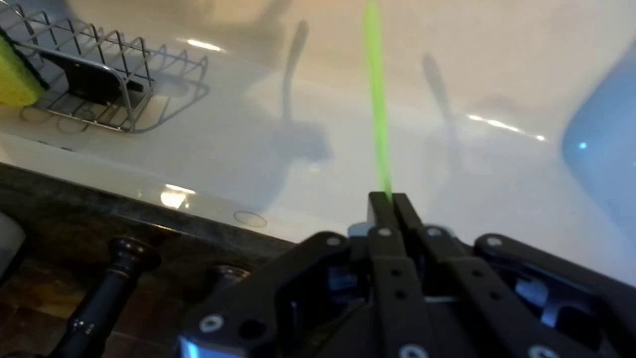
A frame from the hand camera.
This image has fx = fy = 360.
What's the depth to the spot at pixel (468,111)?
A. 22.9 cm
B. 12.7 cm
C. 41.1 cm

C

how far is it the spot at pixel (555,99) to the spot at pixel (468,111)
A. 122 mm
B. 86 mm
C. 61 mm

B

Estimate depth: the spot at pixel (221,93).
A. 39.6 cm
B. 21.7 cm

A

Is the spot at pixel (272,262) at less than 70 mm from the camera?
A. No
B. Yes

A

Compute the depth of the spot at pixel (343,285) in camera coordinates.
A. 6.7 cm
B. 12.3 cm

B

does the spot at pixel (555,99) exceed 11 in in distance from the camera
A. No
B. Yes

B

